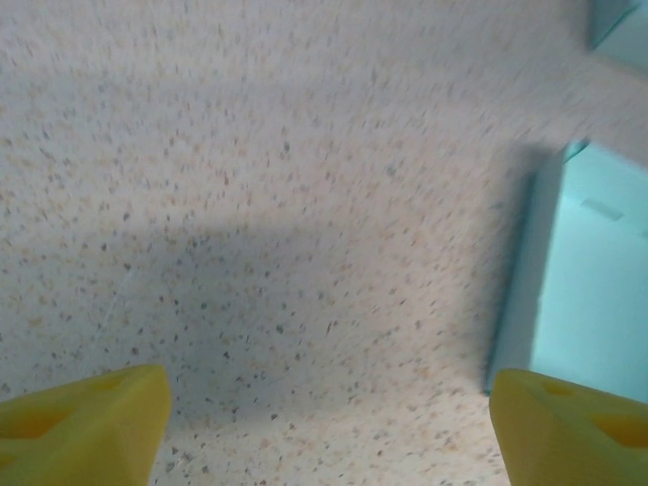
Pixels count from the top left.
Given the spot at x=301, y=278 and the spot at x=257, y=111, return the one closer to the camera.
the spot at x=301, y=278

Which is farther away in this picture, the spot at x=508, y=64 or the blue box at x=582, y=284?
the spot at x=508, y=64

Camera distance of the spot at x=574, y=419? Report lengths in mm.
66 millimetres

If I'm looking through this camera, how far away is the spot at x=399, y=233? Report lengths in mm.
227 millimetres

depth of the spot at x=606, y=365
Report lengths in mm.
221 millimetres

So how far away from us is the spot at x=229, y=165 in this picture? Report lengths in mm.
221 millimetres

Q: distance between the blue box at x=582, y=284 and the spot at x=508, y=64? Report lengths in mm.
170 millimetres

